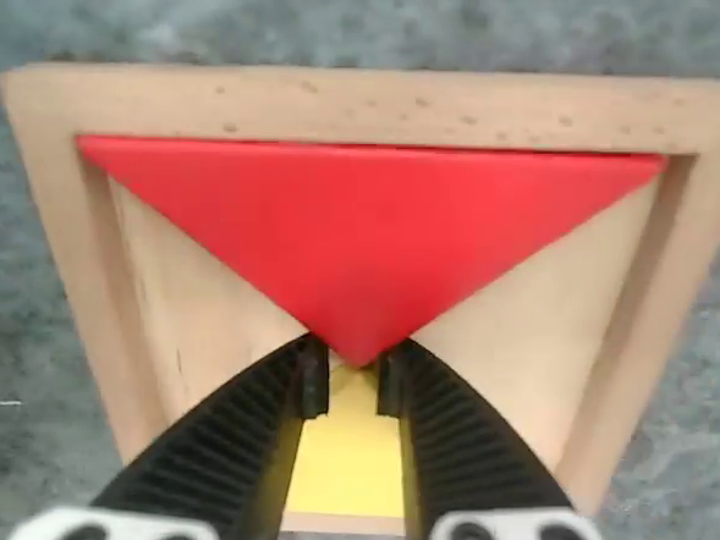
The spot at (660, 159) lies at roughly 108 millimetres from the camera.
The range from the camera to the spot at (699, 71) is 101 millimetres.
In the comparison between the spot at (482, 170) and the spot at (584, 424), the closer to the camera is the spot at (482, 170).
